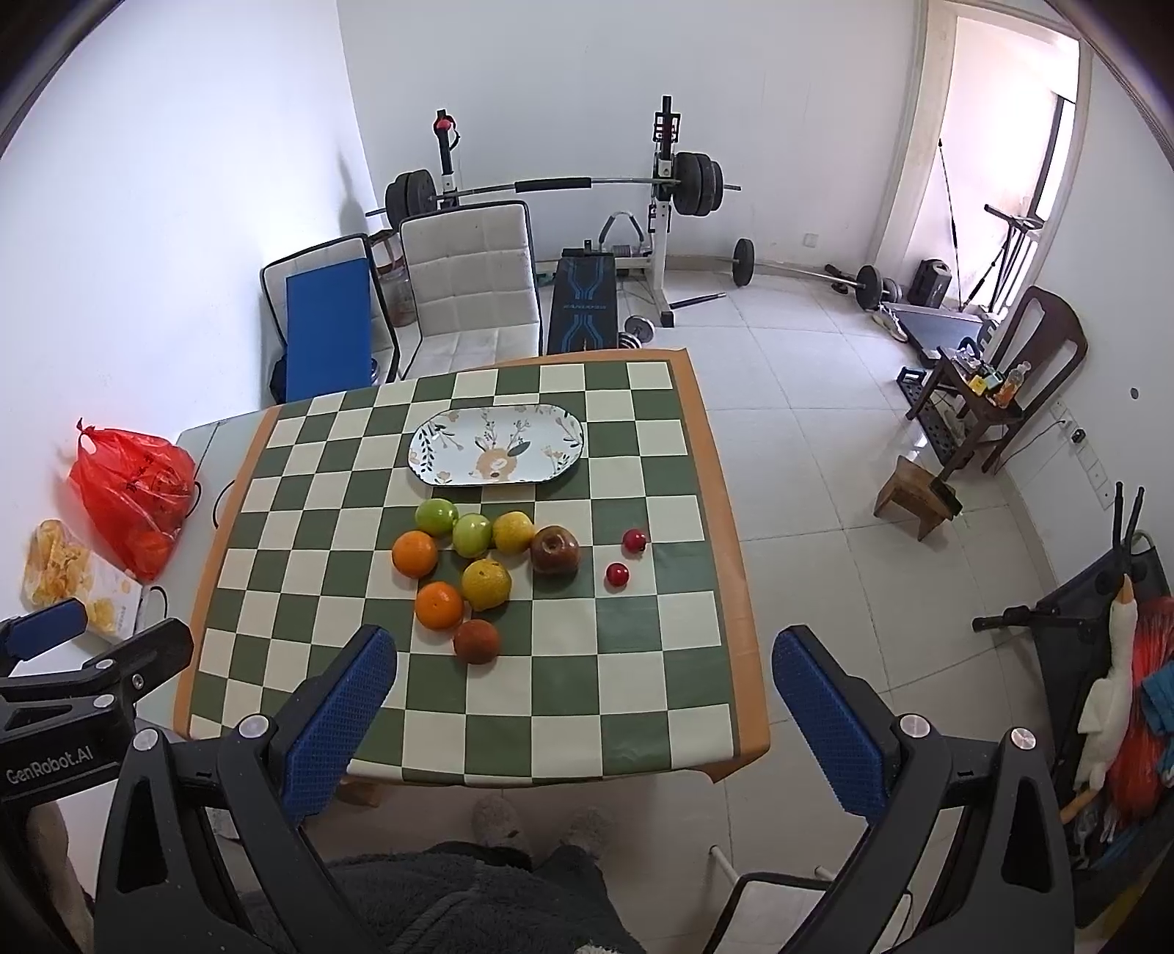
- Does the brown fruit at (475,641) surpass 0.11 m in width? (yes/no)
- no
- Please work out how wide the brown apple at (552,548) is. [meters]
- 0.062 m
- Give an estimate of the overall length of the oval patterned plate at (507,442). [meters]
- 0.284 m
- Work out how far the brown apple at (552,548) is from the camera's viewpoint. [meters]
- 0.565 m
